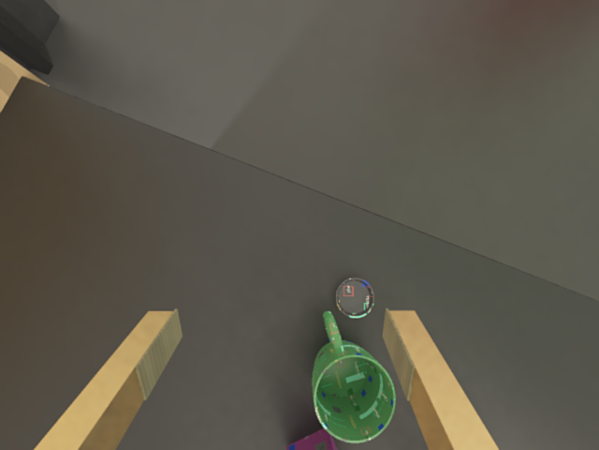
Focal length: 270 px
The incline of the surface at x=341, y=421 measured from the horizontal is 87°.
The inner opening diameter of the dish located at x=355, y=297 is 4.7 cm.
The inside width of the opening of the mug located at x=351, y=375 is 7.8 cm.
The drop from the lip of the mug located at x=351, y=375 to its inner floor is 7.2 cm.
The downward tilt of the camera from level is 83°.
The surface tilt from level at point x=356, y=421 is 86°.
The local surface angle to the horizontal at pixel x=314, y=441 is 90°.
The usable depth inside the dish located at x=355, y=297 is 0.6 cm.
